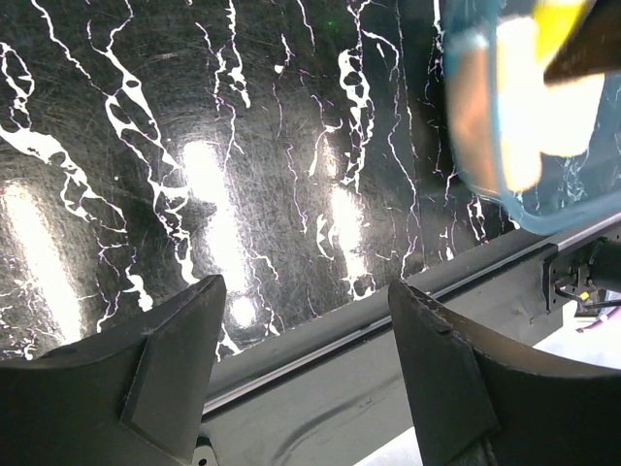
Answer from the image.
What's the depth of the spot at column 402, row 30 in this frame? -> 0.31 m
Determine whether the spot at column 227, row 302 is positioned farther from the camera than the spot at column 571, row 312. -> no
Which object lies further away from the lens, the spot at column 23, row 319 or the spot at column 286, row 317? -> the spot at column 286, row 317
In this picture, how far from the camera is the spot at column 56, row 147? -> 0.21 m
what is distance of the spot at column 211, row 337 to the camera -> 0.13 m
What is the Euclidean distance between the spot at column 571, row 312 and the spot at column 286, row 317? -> 0.41 m
